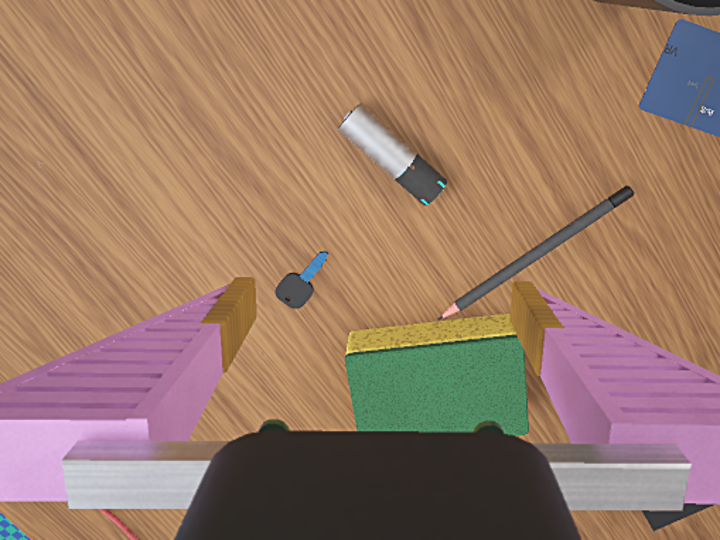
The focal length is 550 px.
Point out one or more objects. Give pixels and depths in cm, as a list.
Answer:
- battery [392, 154]: 31.4 cm
- pen [541, 249]: 34.4 cm
- key [300, 283]: 36.8 cm
- sponge [439, 376]: 35.1 cm

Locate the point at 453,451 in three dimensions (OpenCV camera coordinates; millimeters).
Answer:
(14, 26, 81)

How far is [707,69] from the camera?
0.990ft

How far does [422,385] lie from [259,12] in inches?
9.64

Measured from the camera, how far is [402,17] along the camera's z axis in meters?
0.304

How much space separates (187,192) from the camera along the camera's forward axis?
353mm

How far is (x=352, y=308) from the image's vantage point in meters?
0.377

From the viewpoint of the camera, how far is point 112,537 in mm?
465

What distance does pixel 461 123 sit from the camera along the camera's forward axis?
0.325 metres

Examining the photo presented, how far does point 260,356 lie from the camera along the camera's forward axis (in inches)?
15.56

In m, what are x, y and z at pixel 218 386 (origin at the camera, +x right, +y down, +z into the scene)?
(-0.099, 0.082, 0.406)

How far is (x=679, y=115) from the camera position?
31.3 cm

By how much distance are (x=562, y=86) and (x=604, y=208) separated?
80 mm
